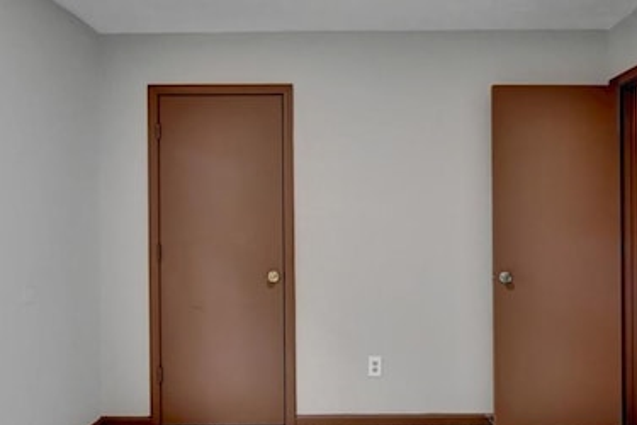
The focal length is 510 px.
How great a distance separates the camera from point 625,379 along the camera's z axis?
3.01m

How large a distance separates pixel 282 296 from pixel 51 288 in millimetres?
1263

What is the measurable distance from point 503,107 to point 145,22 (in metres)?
2.16

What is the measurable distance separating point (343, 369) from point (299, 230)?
2.93ft

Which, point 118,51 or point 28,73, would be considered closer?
point 28,73

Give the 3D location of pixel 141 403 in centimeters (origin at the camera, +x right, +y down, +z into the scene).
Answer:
(-108, 117, 318)

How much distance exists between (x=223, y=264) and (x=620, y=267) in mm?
2367

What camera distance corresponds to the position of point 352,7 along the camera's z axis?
8.94 ft

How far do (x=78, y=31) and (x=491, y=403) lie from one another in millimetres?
3286

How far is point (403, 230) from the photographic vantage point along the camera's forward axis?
3.14 metres

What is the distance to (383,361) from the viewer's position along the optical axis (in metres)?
3.14

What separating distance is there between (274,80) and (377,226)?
111cm

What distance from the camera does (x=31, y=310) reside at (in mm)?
2486

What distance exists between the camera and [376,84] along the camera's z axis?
3131mm

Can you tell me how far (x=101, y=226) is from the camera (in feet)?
10.4

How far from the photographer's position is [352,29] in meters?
3.08

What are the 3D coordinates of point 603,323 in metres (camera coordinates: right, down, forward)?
(1.67, 0.65, 2.99)

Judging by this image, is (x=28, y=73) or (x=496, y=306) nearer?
(x=28, y=73)

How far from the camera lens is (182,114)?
3173 mm

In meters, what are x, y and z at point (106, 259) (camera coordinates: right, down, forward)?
(-1.31, 0.29, 3.19)

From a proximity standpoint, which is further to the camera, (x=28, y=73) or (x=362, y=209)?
(x=362, y=209)
